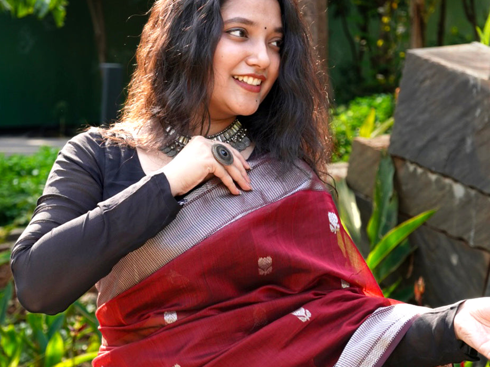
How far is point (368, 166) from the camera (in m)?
3.900
